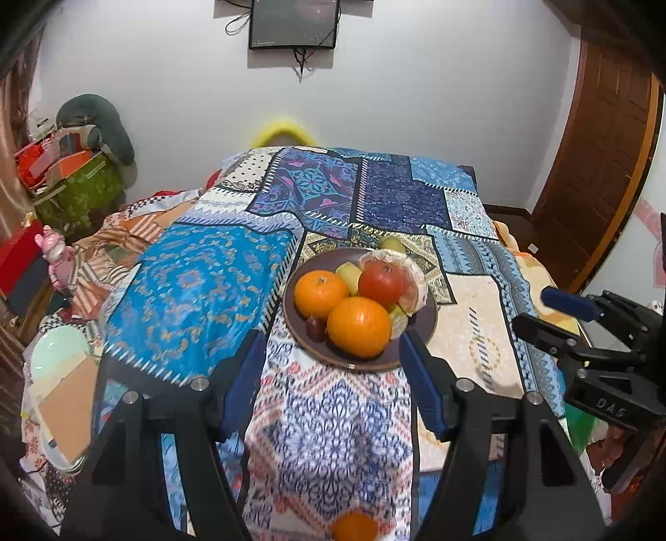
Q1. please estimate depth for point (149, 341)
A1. 22.4cm

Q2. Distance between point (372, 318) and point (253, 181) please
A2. 38.4cm

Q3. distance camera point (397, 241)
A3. 34.6cm

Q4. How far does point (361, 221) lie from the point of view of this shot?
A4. 47.5cm

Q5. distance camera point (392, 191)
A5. 55.1cm

